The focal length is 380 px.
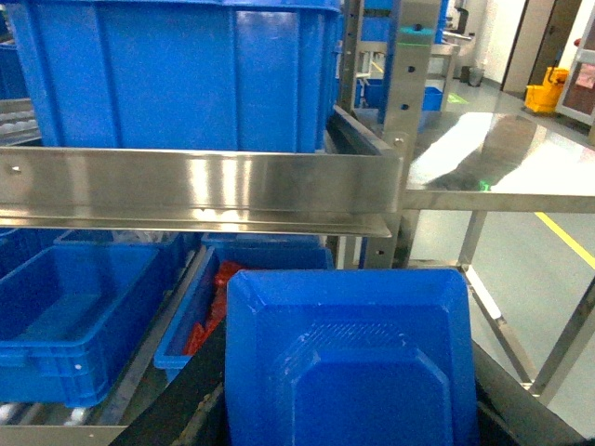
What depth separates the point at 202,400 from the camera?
0.062 meters

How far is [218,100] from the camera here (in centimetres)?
40.8

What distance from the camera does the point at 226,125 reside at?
1.379 ft

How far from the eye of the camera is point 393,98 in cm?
52.1

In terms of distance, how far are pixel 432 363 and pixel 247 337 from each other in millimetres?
31

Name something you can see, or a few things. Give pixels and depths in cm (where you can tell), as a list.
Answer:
- large blue plastic bin (178, 74): 39.7 cm
- shiny flat steel rail (194, 190)
- empty-looking blue ribbed bin (74, 308)

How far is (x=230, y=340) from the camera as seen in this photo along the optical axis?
0.216 feet

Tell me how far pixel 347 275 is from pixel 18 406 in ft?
3.199

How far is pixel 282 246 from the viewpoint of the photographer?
110.3 centimetres

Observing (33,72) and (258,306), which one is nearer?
(258,306)

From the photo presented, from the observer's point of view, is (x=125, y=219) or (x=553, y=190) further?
(x=553, y=190)

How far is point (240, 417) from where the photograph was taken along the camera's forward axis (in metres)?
0.063

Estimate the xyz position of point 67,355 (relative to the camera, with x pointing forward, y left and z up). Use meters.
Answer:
(0.695, 0.443, -0.229)

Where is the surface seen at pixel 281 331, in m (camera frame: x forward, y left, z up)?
(0.062, 0.004, -0.016)

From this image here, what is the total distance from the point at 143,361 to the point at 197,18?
75.2cm

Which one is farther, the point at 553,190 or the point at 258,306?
the point at 553,190

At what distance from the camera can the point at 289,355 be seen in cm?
6.2

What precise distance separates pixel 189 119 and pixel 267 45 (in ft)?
0.381
